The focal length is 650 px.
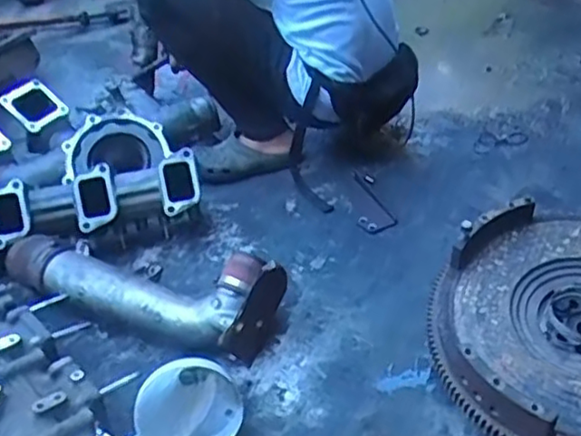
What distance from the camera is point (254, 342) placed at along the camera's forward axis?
105.6 cm

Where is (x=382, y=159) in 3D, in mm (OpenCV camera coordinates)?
(195, -121, 1367)

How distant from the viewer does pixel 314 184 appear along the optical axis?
4.440ft

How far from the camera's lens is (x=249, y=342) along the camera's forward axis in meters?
1.045

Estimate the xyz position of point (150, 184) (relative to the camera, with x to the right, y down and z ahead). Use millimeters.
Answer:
(-247, -58, 1213)

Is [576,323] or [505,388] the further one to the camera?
[576,323]

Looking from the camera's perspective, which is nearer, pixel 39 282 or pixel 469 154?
pixel 39 282

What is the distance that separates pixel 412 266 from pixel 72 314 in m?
0.608

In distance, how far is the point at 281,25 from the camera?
1216mm

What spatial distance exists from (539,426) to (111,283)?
695 millimetres

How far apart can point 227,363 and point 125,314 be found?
17.9cm

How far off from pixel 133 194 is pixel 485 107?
0.776m

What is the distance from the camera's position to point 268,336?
109.1 centimetres

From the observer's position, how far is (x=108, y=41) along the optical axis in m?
1.819

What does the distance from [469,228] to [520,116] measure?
0.550 m

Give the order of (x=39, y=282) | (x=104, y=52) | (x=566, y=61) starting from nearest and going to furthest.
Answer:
(x=39, y=282)
(x=566, y=61)
(x=104, y=52)

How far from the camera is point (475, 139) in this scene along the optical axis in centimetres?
139.8

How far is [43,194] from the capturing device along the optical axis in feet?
3.993

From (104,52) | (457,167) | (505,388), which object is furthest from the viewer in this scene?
(104,52)

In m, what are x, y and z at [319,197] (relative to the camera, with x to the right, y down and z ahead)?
(0.061, -0.041, 1.329)

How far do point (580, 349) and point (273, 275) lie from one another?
483 mm

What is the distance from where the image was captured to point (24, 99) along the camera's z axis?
1.433m

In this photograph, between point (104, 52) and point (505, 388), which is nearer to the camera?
point (505, 388)
